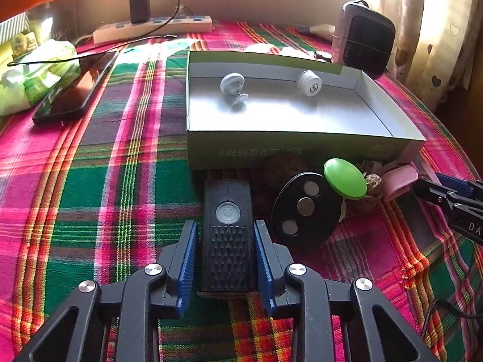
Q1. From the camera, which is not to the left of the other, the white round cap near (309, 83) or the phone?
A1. The white round cap.

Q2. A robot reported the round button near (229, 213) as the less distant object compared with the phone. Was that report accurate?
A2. Yes.

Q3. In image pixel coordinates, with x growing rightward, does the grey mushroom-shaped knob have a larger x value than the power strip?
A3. Yes.

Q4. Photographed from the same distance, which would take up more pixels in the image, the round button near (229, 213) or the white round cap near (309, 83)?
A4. The white round cap.

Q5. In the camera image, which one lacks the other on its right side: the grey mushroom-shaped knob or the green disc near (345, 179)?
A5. The green disc.

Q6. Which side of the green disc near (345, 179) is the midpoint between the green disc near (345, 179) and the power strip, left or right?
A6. Left.

